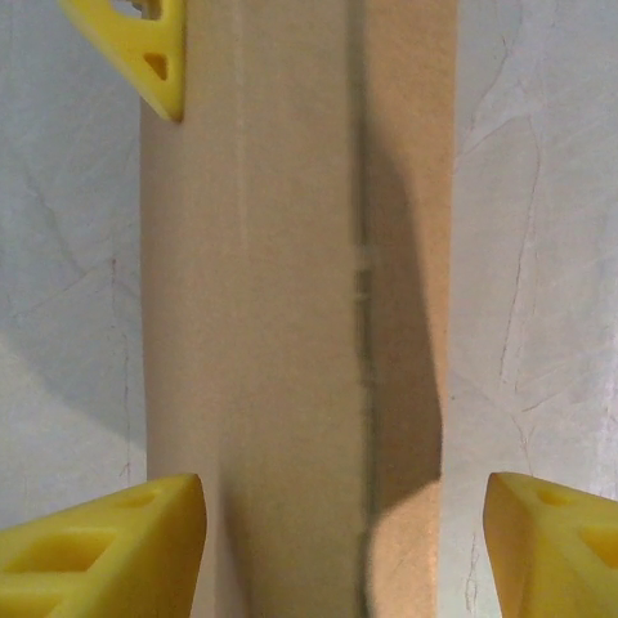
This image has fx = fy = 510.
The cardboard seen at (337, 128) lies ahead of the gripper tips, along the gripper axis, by 0.3 inches.
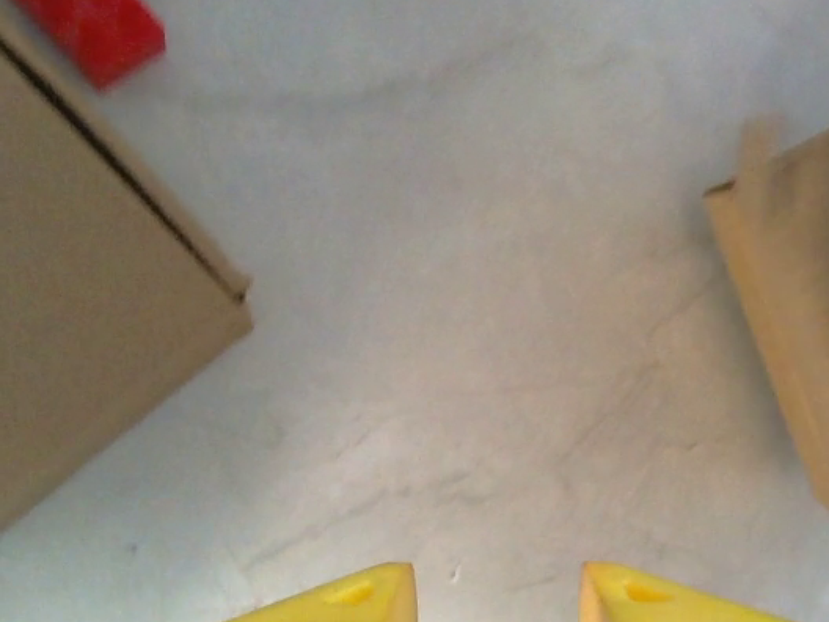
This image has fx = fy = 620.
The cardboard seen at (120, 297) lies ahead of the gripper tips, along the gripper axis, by 4.6 inches.
